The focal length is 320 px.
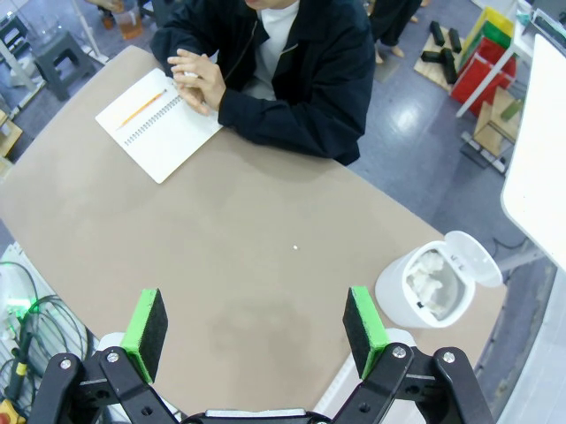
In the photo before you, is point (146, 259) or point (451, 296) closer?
point (451, 296)

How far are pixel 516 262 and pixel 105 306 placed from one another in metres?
1.244

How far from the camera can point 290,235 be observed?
0.628 m

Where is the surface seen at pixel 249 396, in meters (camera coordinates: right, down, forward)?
(-0.061, 0.325, 0.531)

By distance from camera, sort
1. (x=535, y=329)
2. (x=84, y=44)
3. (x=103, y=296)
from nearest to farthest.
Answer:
(x=103, y=296)
(x=535, y=329)
(x=84, y=44)

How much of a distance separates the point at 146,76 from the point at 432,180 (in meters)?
1.556

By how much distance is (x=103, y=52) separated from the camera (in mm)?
1867

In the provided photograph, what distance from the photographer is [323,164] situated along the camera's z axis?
68.0 cm

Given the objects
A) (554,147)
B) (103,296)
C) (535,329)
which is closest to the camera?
(103,296)

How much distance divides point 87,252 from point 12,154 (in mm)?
1745

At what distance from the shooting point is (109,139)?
0.673 meters

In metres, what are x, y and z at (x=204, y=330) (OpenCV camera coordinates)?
(-0.145, 0.206, 0.564)

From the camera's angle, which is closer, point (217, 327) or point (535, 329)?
point (217, 327)

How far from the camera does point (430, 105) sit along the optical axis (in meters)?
1.883

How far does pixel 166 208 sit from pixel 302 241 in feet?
0.925

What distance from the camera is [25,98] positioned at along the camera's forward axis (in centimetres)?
164.5

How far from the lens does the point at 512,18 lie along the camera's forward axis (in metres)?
1.978

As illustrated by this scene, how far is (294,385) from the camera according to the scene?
0.541 m

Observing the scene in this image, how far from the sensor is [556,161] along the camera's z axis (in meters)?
0.772

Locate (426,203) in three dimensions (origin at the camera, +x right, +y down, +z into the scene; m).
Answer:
(0.789, -0.088, 1.654)

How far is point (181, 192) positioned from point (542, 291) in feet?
6.907

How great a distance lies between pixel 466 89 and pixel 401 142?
0.670 metres

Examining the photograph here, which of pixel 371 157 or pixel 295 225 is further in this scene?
pixel 371 157
